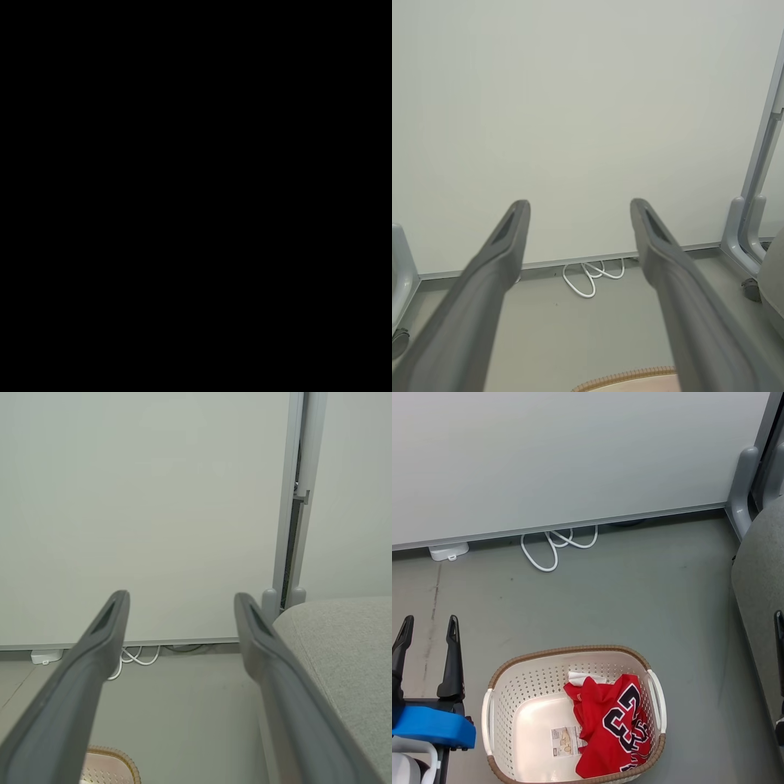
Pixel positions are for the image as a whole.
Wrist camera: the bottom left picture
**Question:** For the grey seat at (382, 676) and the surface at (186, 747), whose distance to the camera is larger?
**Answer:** the surface at (186, 747)

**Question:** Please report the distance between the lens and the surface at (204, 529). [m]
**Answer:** 0.676 meters

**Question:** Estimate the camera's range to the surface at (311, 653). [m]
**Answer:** 0.369 meters

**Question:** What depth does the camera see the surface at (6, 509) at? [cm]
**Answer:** 63.4 centimeters

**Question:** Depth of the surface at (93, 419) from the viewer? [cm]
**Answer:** 56.0 centimeters

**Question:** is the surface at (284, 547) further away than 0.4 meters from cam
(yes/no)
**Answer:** yes

